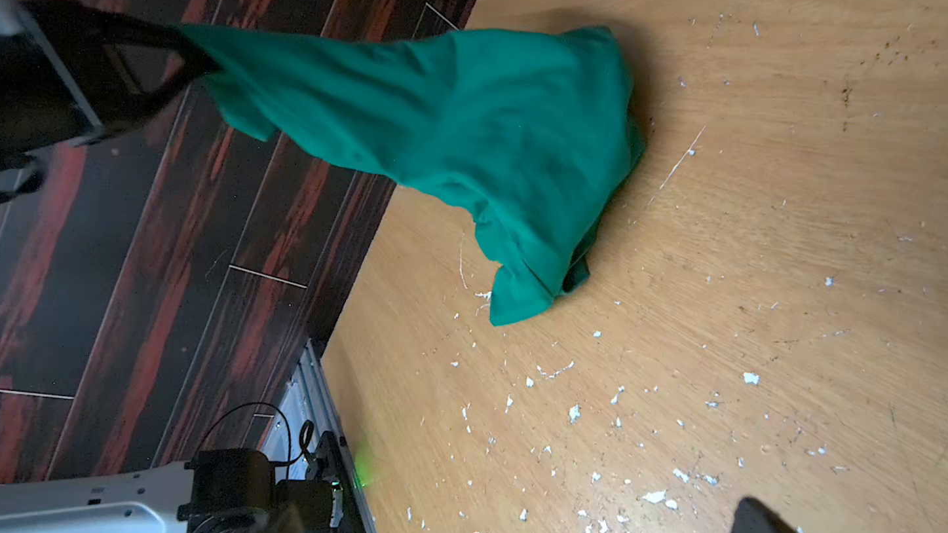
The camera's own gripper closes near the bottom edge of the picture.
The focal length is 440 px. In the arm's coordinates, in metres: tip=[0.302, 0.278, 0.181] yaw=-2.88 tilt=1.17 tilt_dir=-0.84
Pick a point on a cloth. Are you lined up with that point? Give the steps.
Cloth: pixel (467, 123)
Going straight down, the gripper lands at: (774, 522)
Error right in the picture ≈ -0.110 m
Error up in the picture ≈ 0.244 m
Picture right, in the arm's axes = (cos(yaw), sin(yaw)) = (cos(-2.88), sin(-2.88)) = (-0.966, -0.259)
Picture up, in the arm's axes = (-sin(yaw), cos(yaw)) = (0.259, -0.966)
Move = error right × picture right + error up × picture up = -0.110 × (-0.966, -0.259) + 0.244 × (0.259, -0.966) = (0.169, -0.207) m
Target = tip + move = (0.302, 0.278) + (0.169, -0.207) = (0.471, 0.071) m
Distance to move = √(0.169² + (-0.207)²) = 0.267 m
Lined up (within 0.02 m)? 0.267 ≥ 0.02, so no
